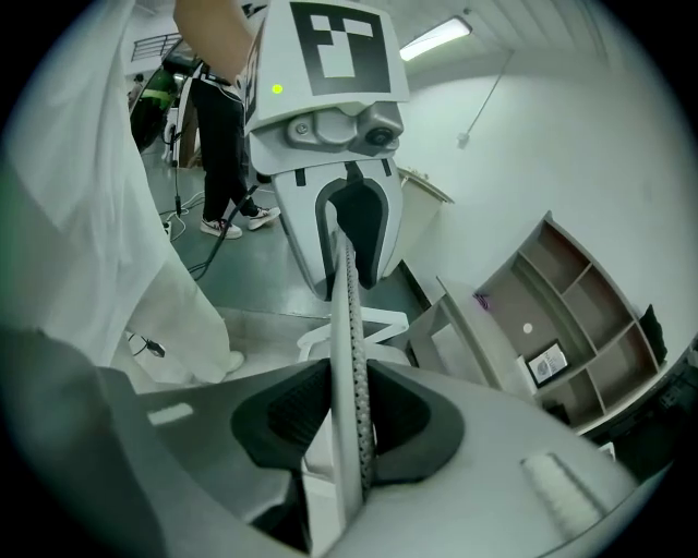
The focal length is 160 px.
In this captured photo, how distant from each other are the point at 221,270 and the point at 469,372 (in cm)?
153.9

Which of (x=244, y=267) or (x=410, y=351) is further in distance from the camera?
(x=410, y=351)

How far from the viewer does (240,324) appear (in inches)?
29.68

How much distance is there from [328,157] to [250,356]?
3.311 feet

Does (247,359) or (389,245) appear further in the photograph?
(247,359)

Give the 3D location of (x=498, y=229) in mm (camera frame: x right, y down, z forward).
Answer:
(938, -311, 788)

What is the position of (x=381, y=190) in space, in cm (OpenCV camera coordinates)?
(2.7, -7.2, 12.1)

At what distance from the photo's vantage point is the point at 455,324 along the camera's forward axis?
0.618 meters

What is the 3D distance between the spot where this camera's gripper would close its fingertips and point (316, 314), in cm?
76.1

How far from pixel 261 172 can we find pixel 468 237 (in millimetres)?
1287

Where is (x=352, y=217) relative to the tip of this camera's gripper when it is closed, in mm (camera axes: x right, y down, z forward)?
(12, -114, 49)

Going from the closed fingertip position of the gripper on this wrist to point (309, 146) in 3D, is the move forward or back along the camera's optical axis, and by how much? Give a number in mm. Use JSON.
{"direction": "back", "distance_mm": 18}

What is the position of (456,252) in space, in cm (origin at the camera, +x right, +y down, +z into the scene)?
(78.6, -19.7, 106.1)

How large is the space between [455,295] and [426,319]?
250mm

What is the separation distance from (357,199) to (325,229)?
57 millimetres

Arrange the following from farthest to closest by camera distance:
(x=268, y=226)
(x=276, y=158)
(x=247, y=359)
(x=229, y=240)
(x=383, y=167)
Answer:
1. (x=268, y=226)
2. (x=229, y=240)
3. (x=247, y=359)
4. (x=383, y=167)
5. (x=276, y=158)

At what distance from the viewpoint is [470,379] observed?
75.7 cm

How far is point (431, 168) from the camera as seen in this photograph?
4.393 feet

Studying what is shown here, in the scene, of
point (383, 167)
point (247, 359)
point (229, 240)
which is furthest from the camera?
point (229, 240)

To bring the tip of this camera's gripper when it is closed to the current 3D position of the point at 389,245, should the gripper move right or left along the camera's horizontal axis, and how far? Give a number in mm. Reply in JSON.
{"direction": "right", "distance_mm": 43}

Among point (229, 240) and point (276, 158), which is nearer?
point (276, 158)

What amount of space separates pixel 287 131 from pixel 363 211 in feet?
0.289

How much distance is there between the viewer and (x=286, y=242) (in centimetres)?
112.9

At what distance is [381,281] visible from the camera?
4.180 feet

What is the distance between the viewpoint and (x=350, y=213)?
15.7 cm

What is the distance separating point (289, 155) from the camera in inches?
3.51

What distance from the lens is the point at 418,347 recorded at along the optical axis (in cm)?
99.6
